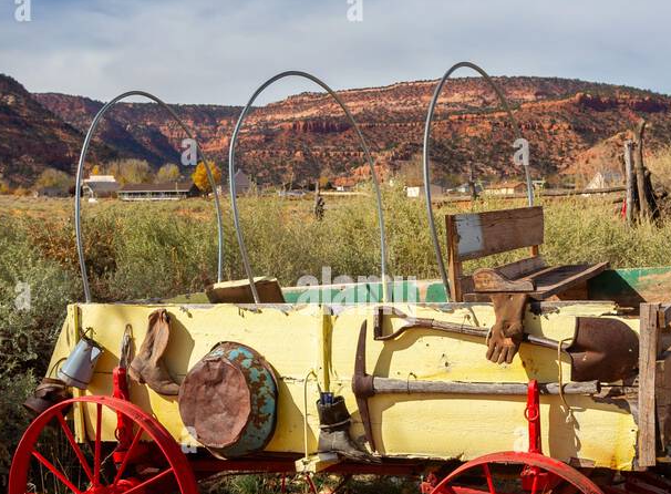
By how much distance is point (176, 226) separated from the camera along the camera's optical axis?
9.62 metres

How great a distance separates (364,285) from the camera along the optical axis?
515 centimetres

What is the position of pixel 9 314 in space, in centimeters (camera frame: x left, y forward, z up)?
(193, 555, -40)

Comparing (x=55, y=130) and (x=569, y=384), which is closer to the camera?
(x=569, y=384)

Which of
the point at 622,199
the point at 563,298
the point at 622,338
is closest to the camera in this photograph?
the point at 622,338

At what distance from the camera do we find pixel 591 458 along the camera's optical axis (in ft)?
10.2

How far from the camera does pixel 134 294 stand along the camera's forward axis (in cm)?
696

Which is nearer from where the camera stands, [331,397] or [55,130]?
[331,397]

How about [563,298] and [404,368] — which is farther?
[563,298]

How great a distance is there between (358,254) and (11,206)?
54.6ft

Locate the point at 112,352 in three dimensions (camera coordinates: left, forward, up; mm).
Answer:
(909, 3802, -433)

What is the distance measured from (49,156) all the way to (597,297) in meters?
58.4

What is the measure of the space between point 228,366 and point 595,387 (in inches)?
51.7

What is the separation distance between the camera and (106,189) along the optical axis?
37.1 meters

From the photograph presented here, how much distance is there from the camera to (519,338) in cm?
311

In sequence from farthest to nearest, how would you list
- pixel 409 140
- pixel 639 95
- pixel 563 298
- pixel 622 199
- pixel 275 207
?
1. pixel 639 95
2. pixel 409 140
3. pixel 622 199
4. pixel 275 207
5. pixel 563 298

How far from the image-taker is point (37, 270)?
5918 millimetres

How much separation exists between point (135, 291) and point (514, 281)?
173 inches

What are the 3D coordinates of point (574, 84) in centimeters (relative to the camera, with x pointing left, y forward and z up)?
(-1746, 6951, 1174)

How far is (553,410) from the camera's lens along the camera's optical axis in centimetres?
315

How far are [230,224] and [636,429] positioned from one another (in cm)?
743

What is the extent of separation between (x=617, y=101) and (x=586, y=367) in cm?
6359

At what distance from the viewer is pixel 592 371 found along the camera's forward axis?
10.1 ft
